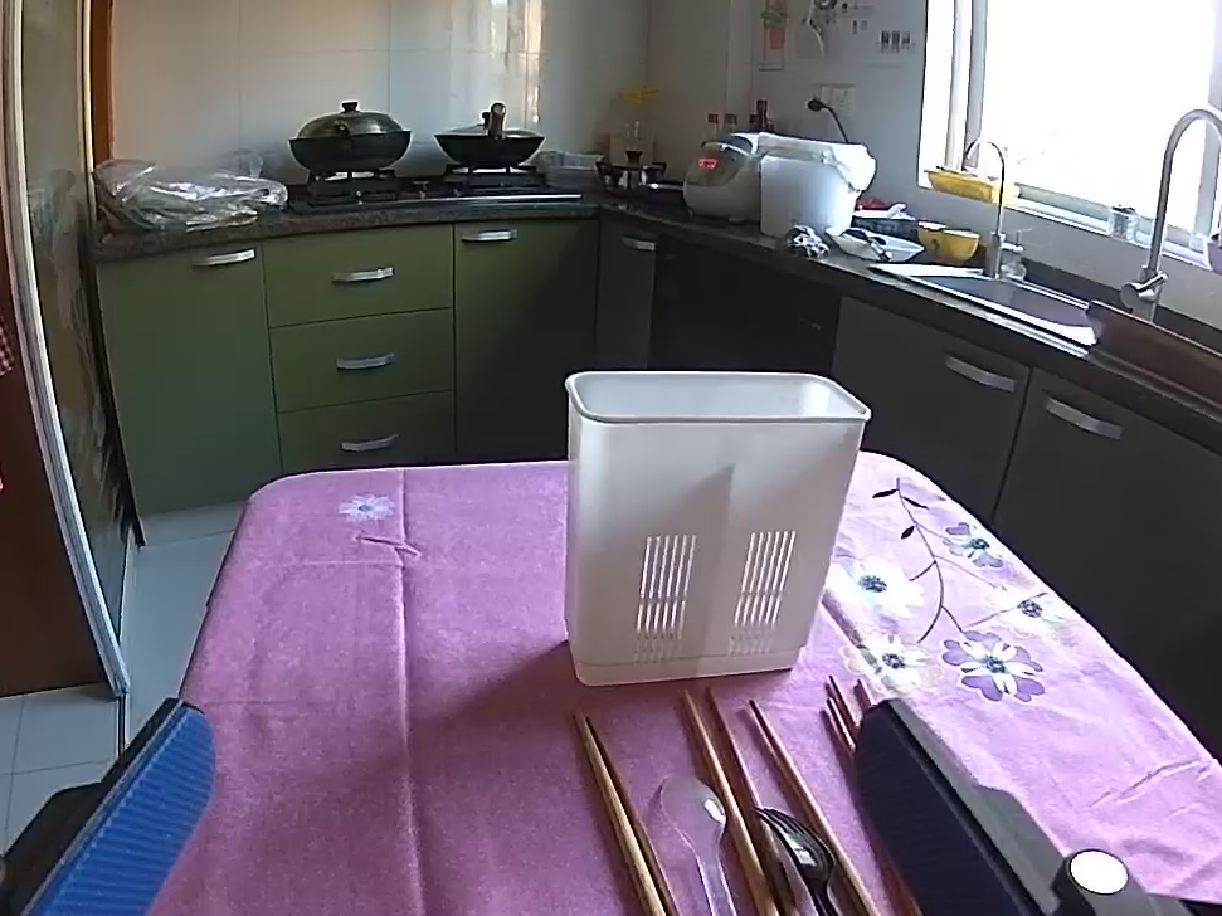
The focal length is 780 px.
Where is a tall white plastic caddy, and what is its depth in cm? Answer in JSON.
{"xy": [702, 483], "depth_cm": 35.2}
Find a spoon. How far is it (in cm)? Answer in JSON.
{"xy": [807, 853], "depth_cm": 29.7}
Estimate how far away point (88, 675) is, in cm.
133.6
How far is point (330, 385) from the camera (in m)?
1.880
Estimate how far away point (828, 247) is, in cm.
136.7
